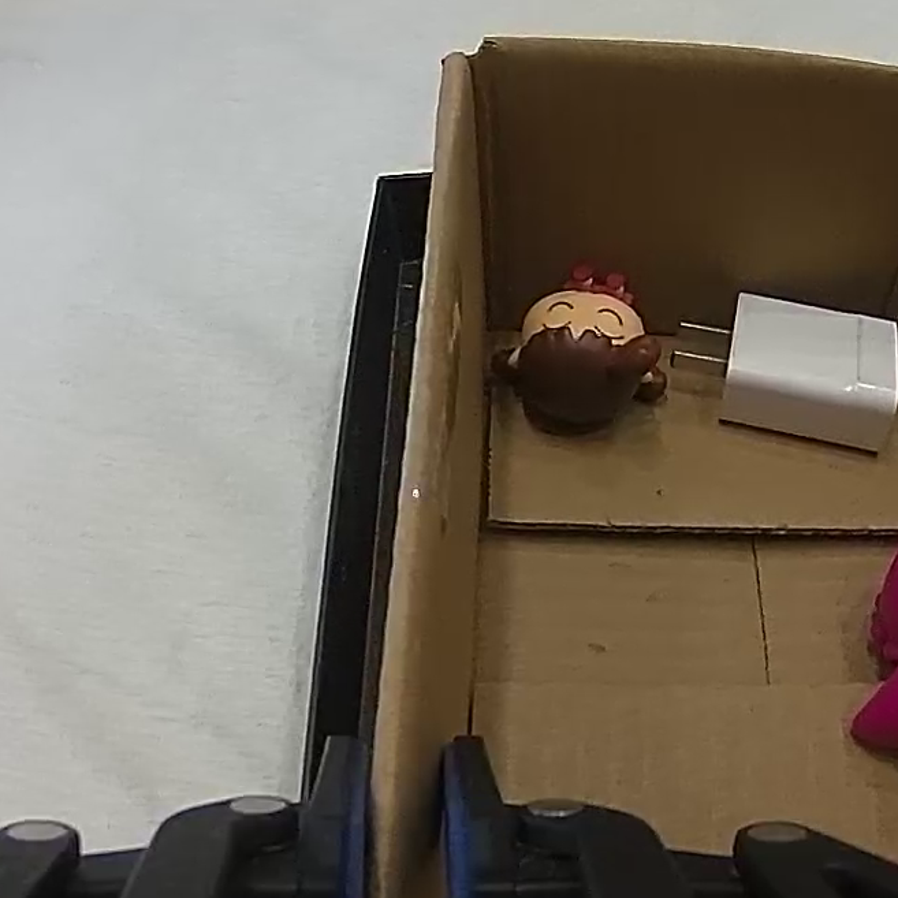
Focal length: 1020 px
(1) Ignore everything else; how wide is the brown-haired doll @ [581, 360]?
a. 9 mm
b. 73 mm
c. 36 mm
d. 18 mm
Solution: c. 36 mm
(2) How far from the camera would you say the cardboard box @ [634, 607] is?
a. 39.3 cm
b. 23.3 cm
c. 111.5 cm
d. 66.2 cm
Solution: b. 23.3 cm
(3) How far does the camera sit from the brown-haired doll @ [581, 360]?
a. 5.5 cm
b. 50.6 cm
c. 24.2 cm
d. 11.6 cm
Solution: c. 24.2 cm
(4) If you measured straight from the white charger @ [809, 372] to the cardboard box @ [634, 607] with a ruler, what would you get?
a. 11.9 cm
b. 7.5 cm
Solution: b. 7.5 cm
